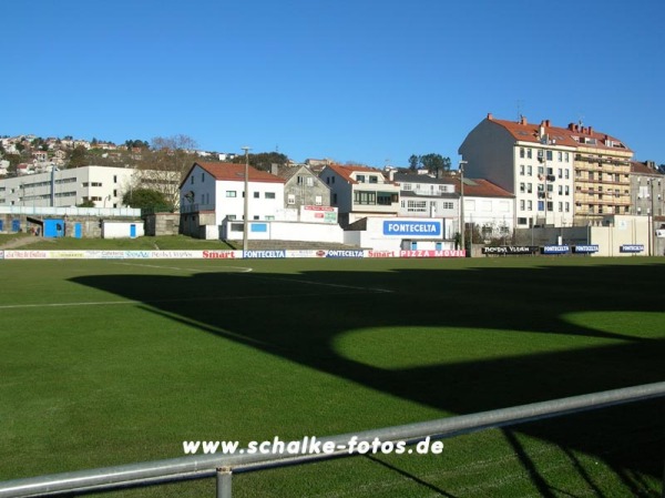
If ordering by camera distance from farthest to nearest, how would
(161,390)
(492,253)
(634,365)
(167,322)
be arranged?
(492,253) > (167,322) > (634,365) > (161,390)

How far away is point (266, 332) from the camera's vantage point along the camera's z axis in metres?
14.9

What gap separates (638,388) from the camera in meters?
3.72

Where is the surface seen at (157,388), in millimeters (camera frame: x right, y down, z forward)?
(-2443, 1955, 9195)

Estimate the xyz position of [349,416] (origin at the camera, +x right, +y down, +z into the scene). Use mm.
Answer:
(197, 1917, 7523)

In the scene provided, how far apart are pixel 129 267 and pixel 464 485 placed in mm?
41742

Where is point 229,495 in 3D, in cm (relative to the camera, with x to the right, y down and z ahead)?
(-44, 106, 283)

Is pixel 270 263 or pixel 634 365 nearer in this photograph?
pixel 634 365

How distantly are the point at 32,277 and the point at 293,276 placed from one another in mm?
13190

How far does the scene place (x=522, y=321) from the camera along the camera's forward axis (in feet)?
55.4

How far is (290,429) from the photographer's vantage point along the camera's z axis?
23.0 feet

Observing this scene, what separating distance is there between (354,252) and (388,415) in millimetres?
66624

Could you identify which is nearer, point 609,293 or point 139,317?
point 139,317

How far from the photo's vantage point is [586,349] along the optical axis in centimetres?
1243

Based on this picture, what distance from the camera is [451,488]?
16.6 feet

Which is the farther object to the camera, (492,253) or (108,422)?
(492,253)

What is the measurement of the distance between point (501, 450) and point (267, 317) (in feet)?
39.7

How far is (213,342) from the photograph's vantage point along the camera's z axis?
13469 mm

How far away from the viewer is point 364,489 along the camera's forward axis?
197 inches

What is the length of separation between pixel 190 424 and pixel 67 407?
6.28 feet

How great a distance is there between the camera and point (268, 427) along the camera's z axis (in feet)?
23.3

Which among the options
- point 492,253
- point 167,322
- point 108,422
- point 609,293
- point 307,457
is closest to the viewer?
point 307,457

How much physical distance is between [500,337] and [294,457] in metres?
11.6
